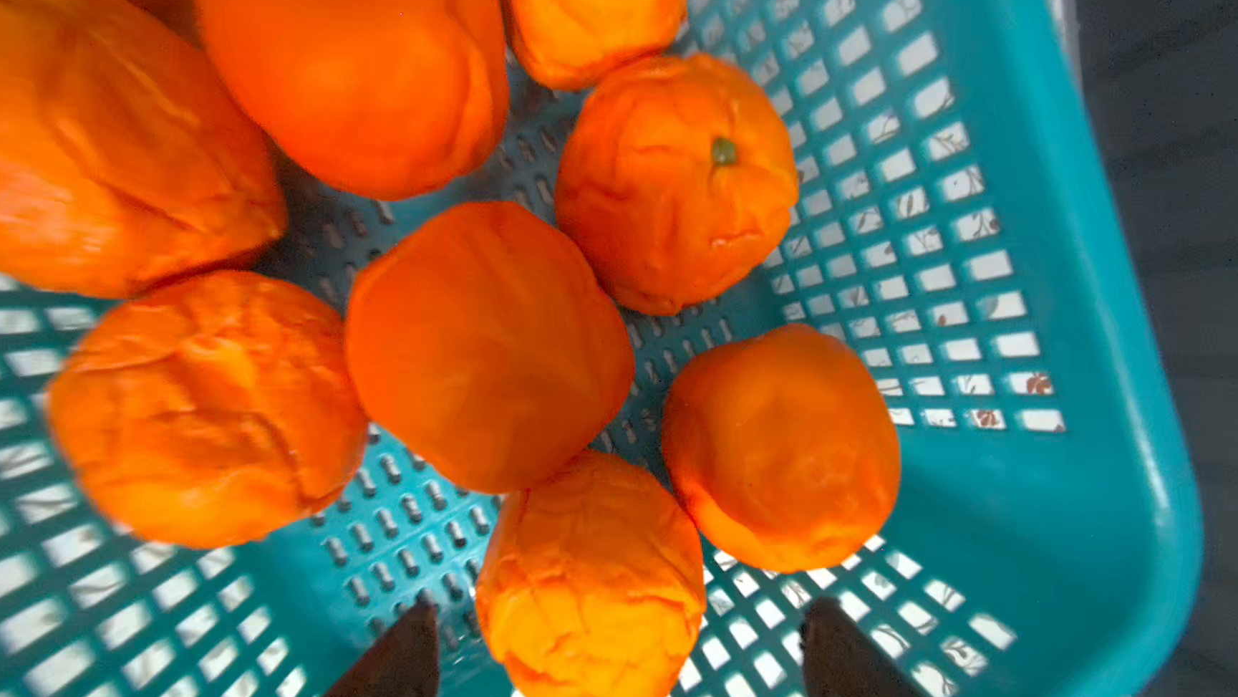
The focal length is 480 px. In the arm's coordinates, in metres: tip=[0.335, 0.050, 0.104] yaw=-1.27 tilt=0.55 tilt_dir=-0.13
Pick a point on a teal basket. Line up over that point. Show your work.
Teal basket: pixel (146, 658)
Going straight down, the gripper lands at: (606, 579)
Error right in the image ≈ -0.115 m
Error up in the image ≈ -0.022 m
Image right, in the arm's axes = (cos(yaw), sin(yaw)) = (cos(-1.27), sin(-1.27)) = (0.296, -0.955)
Image up, in the arm's axes = (-sin(yaw), cos(yaw)) = (0.955, 0.296)
Move = error right * image right + error up * image up = -0.115 * (0.296, -0.955) + (-0.022) * (0.955, 0.296) = (-0.055, 0.103) m
New position = tip + move = (0.335, 0.050) + (-0.055, 0.103) = (0.280, 0.153) m
Distance to move = sqrt((-0.055)^2 + 0.103^2) = 0.117 m
Lined up before the move (within 0.02 m)? 0.117 >= 0.02, so no
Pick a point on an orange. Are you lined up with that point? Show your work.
Orange: pixel (590, 595)
Going straight down, the gripper lands at: (606, 579)
Error right in the image ≈ -0.004 m
Error up in the image ≈ -0.004 m
Image right, in the arm's axes = (cos(yaw), sin(yaw)) = (cos(-1.27), sin(-1.27)) = (0.296, -0.955)
Image up, in the arm's axes = (-sin(yaw), cos(yaw)) = (0.955, 0.296)
Move = error right * image right + error up * image up = -0.004 * (0.296, -0.955) + (-0.004) * (0.955, 0.296) = (-0.005, 0.003) m
New position = tip + move = (0.335, 0.050) + (-0.005, 0.003) = (0.330, 0.053) m
Distance to move = sqrt((-0.005)^2 + 0.003^2) = 0.006 m
Lined up (within 0.02 m)? 0.006 < 0.02, so yes
